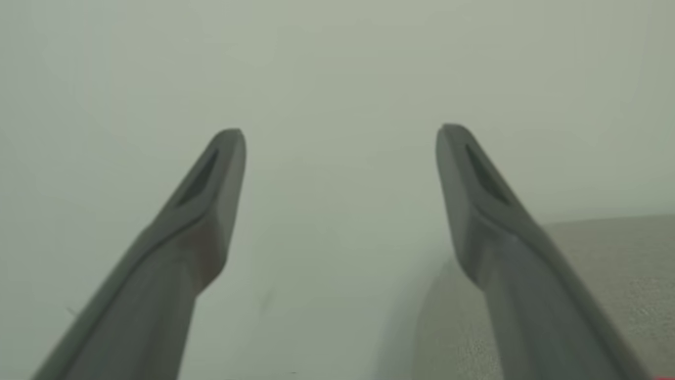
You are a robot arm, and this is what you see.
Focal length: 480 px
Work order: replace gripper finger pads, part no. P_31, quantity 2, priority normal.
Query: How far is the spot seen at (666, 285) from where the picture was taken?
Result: It's roughly 35.3 cm from the lens.
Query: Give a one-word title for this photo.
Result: Gripper
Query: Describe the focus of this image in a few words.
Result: Soft and slightly blurry
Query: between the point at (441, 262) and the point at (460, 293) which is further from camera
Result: It's the point at (441, 262).
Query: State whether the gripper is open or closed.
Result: Open
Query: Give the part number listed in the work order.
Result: P_31
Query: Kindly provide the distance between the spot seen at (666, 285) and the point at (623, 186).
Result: Best guess: 16.1 cm.
